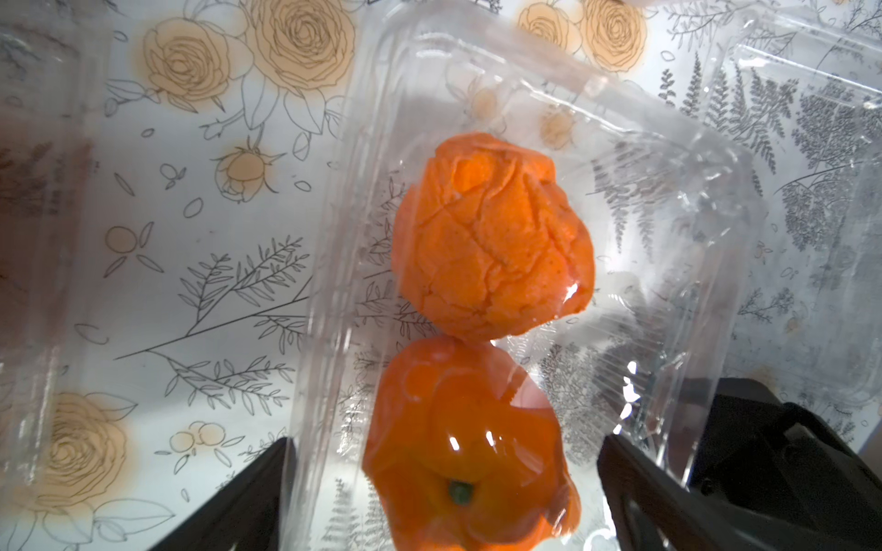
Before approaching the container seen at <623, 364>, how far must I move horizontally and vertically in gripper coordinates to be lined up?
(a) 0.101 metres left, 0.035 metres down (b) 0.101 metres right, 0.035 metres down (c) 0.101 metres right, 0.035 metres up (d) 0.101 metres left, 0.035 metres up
(b)
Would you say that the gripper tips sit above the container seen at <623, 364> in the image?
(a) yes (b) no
(b)
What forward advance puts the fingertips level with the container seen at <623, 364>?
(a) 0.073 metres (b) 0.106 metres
(a)
